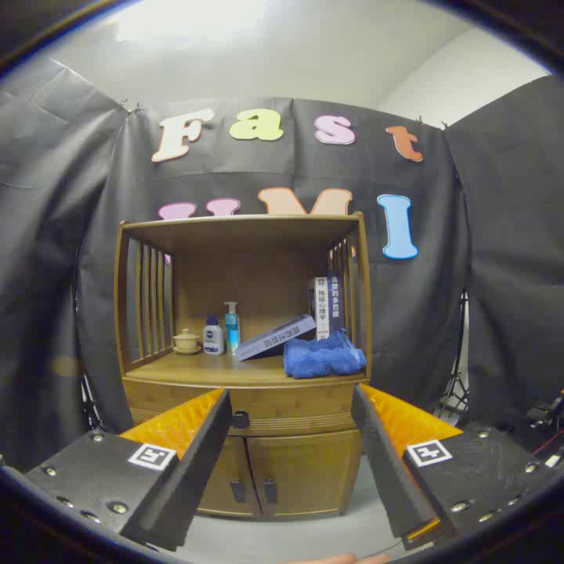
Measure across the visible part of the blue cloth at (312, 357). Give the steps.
Actual span ≈ 16.3 cm
Endpoints: (283, 364), (357, 349)
Apparent span = sqrt((357 - 283)^2 + (364 - 349)^2) = 76 px
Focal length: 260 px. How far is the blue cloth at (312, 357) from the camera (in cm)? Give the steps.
Distance from the camera = focal length * actual span / apparent span = 260 * 16.3 / 76 = 55.8 cm
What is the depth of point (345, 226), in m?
0.610
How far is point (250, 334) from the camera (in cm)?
86.0
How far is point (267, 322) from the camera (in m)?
0.868
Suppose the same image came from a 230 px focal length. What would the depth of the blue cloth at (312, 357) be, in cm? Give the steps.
Distance from the camera = focal length * actual span / apparent span = 230 * 16.3 / 76 = 49.3 cm
